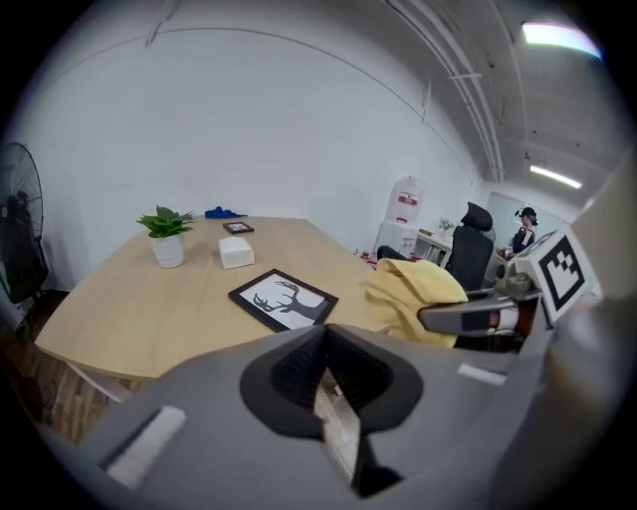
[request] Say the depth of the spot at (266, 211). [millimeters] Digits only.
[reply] 1019
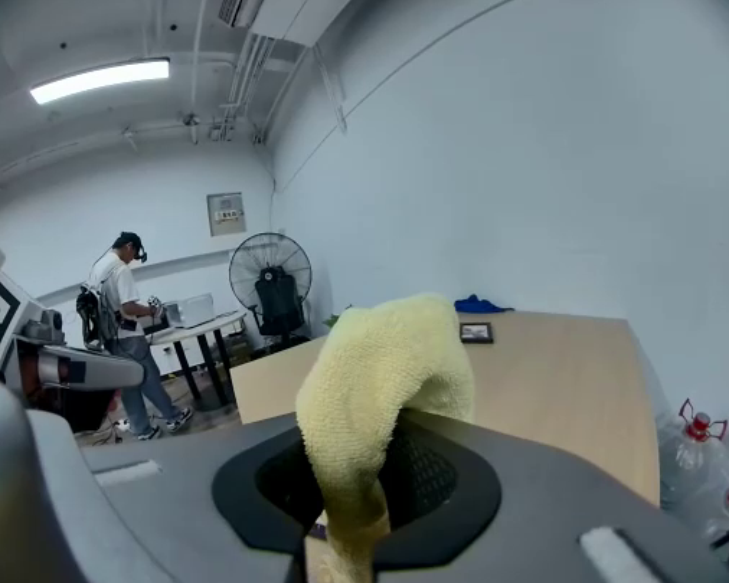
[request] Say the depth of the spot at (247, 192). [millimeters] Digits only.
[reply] 2668
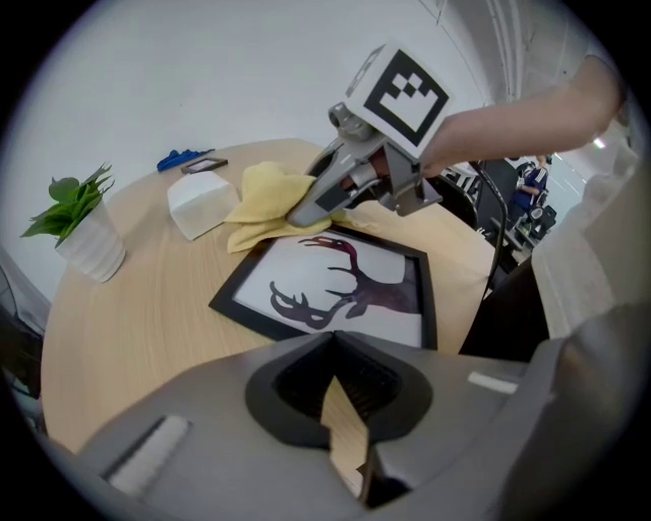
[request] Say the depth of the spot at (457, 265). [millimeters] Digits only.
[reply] 193
